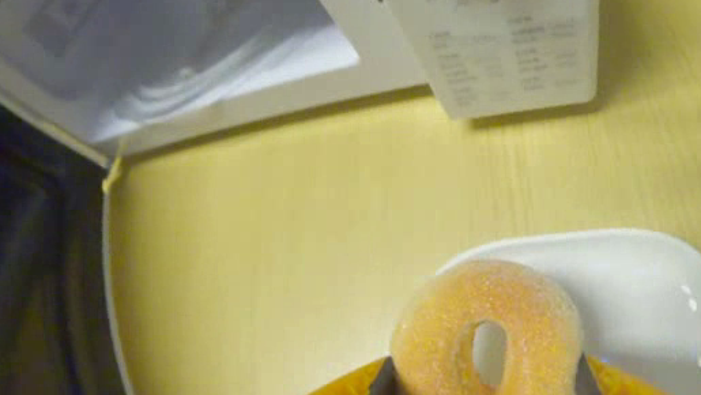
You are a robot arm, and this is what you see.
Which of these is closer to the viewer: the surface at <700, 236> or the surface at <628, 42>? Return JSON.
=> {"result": "surface at <700, 236>"}
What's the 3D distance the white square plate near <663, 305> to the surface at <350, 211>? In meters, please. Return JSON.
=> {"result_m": 0.176}
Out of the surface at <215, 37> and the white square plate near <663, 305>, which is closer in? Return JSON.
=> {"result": "white square plate near <663, 305>"}
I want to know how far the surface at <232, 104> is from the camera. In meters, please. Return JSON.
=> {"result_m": 0.290}
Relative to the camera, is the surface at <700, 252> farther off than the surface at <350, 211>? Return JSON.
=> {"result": false}
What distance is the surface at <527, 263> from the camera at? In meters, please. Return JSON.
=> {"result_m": 0.189}
